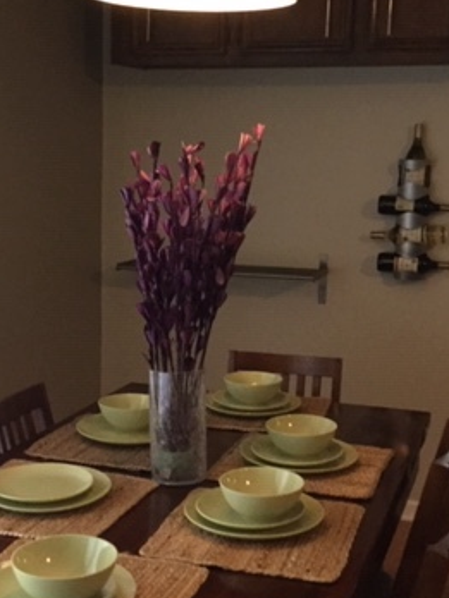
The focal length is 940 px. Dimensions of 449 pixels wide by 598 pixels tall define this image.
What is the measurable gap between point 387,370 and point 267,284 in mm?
606

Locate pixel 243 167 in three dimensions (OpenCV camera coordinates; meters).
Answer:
(0.04, -0.25, 1.79)

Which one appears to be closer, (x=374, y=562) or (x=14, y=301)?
(x=374, y=562)

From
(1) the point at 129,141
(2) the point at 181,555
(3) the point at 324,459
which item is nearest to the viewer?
(2) the point at 181,555

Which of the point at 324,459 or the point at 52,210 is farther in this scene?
the point at 52,210

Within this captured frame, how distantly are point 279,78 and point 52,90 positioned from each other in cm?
91

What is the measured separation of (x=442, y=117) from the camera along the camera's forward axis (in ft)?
11.8

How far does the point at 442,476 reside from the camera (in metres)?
1.87

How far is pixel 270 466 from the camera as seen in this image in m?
2.07

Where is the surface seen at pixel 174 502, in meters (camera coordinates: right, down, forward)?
(-0.10, 0.41, 1.88)

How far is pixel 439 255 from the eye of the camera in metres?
3.64

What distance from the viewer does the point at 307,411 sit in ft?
8.32

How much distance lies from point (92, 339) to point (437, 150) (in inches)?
65.0

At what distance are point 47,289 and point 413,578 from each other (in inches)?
84.2

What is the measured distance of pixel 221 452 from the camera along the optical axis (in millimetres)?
2195

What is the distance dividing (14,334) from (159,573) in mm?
1972

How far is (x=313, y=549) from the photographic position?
166 centimetres

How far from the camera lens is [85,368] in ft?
13.1

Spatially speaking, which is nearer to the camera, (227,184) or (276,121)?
(227,184)

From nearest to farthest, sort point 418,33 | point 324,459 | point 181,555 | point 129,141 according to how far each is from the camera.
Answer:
point 181,555 → point 324,459 → point 418,33 → point 129,141

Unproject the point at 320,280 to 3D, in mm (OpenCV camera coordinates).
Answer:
(392, -74, 3813)

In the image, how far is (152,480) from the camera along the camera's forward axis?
1990 mm

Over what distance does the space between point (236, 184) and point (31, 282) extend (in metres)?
1.87
